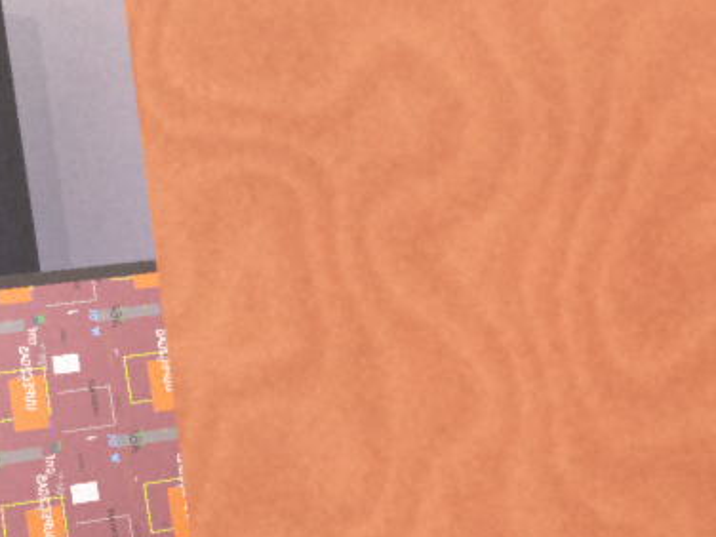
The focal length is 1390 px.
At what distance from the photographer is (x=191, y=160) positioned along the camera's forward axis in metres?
0.23

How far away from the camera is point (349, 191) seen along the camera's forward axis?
0.726 feet

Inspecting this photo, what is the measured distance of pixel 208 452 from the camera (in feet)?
0.79

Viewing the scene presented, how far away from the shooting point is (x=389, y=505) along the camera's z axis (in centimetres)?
22.9
